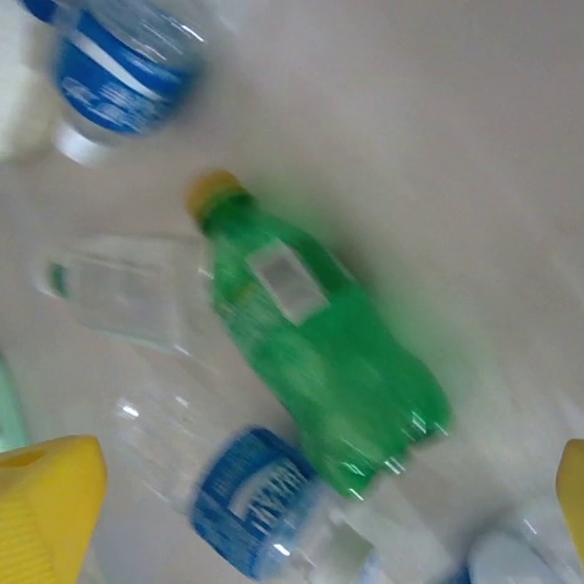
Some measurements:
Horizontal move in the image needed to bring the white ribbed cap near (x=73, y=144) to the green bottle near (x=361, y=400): right.
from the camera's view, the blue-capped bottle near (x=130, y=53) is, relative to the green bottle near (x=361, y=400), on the left.
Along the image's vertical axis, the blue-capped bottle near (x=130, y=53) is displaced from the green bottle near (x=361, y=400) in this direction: up.
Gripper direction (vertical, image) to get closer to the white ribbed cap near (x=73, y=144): up.
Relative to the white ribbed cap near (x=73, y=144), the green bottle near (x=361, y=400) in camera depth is closer.
